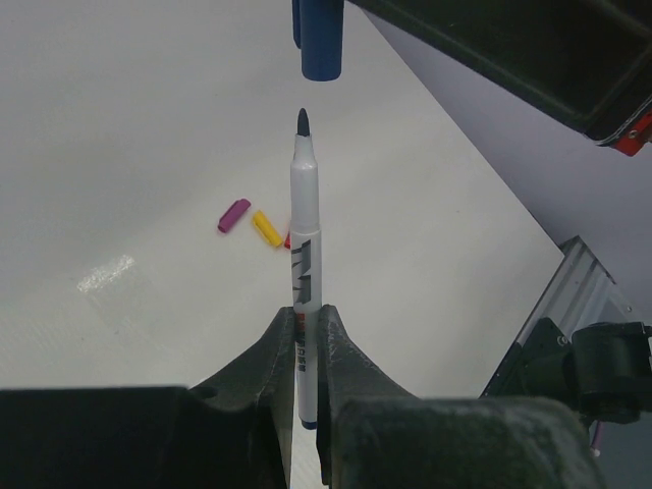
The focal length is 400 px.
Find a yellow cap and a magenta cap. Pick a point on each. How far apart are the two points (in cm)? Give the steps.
Yellow cap: pixel (266, 228), depth: about 40.4 cm
Magenta cap: pixel (234, 214), depth: about 39.4 cm
Difference across the image: about 3.3 cm
Depth difference = 40.4 - 39.4 = 1.0 cm
Distance = sqrt(difference across the image^2 + depth difference^2) = sqrt(3.3^2 + 1.0^2) = 3.4 cm
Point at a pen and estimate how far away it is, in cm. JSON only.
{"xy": [306, 234], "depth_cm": 12.5}
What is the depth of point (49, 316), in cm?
29.8
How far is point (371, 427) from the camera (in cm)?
3.3
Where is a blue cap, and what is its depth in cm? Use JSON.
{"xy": [321, 41], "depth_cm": 10.0}
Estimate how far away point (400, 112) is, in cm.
58.8
